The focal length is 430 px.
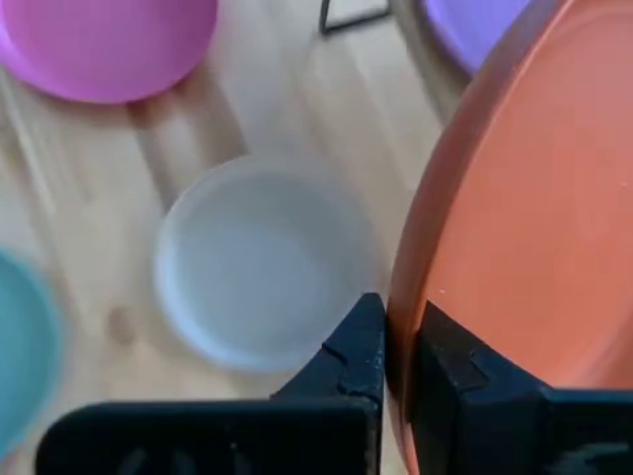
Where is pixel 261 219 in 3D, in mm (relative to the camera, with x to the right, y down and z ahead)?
(-49, -16, 396)

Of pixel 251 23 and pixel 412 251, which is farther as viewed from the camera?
pixel 251 23

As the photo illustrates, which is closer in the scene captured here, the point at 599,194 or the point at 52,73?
the point at 599,194

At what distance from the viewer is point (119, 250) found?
37.7 centimetres

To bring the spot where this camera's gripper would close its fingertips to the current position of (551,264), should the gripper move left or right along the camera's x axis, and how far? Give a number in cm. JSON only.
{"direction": "right", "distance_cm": 6.2}

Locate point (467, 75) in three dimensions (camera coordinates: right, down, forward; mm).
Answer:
(162, -174, 447)

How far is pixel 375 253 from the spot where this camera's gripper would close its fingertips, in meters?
0.299

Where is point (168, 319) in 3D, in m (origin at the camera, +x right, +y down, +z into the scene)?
(-0.125, 0.070, 0.374)

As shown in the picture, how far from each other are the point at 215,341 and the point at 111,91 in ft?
0.768

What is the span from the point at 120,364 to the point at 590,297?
347mm

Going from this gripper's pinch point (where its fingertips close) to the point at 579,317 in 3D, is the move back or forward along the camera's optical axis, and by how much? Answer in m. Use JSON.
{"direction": "forward", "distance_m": 0.050}

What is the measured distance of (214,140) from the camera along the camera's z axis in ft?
1.319

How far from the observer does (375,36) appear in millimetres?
440

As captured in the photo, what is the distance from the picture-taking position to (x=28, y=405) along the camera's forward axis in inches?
13.58

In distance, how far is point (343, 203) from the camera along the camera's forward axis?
40.8 cm

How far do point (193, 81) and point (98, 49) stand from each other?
0.275 ft

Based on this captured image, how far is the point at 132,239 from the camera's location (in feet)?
1.246

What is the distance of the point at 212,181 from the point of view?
38.5 cm

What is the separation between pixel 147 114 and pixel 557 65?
364mm

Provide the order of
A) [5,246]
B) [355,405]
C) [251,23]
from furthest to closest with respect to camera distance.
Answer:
1. [251,23]
2. [5,246]
3. [355,405]

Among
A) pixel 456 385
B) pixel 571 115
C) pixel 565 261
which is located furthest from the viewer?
pixel 565 261

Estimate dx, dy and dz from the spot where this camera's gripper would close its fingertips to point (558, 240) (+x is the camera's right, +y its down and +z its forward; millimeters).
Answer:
(63, -18, 32)

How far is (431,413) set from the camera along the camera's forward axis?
7.2cm

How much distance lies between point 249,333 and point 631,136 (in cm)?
31.5

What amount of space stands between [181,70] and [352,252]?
223 mm

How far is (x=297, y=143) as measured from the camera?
1.352 feet

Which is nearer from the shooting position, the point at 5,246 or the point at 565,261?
the point at 565,261
